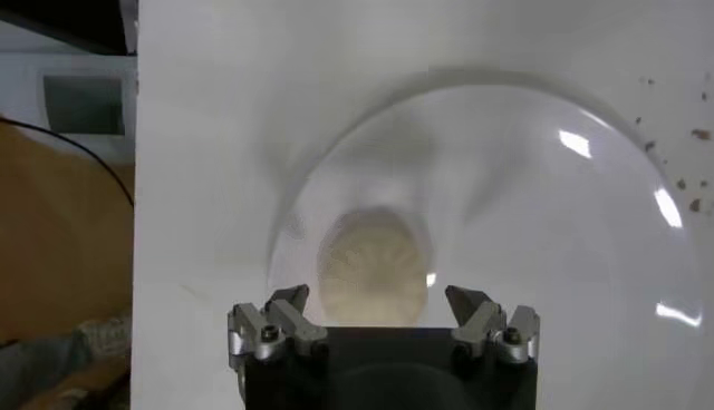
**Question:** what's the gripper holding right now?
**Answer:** nothing that i can see, its jaws are open near a round cream-coloured item.

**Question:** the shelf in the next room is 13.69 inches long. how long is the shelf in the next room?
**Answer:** 13.69 inches

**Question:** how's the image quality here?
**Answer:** it's a bit dim and soft, with some bright glare spots on the shiny surface.

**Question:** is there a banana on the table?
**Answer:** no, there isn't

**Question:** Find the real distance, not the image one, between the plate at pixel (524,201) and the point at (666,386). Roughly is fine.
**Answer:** Around 7 in.

